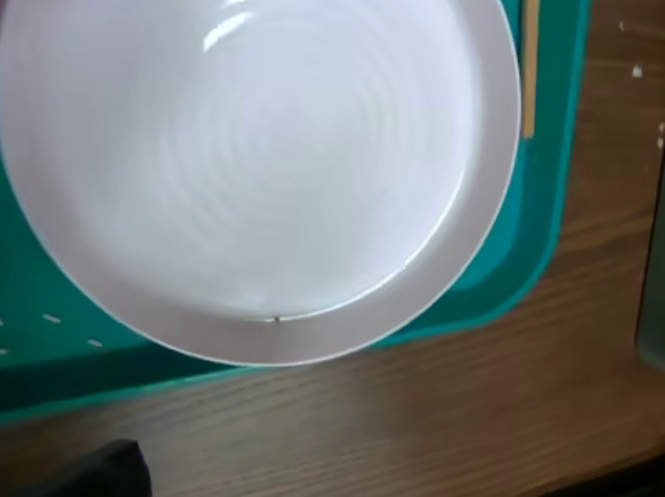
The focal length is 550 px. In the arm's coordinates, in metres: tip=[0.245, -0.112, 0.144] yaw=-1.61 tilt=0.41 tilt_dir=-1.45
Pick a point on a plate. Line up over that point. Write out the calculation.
Plate: at (257, 161)
Where the gripper would land: (259, 230)
Gap right in the image ≈ 0.001 m
Gap up in the image ≈ 0.028 m
Image right, in the arm's axes = (cos(yaw), sin(yaw)) = (cos(-1.61), sin(-1.61)) = (-0.039, -0.999)
Image up, in the arm's axes = (-sin(yaw), cos(yaw)) = (0.999, -0.039)
Move = gap right × image right + gap up × image up = 0.001 × (-0.039, -0.999) + 0.028 × (0.999, -0.039) = (0.028, -0.002) m
New position = tip + move = (0.245, -0.112) + (0.028, -0.002) = (0.273, -0.114) m
Distance to move = √(0.028² + (-0.002)²) = 0.028 m
Lined up before the move (within 0.02 m)? 0.028 ≥ 0.02, so no
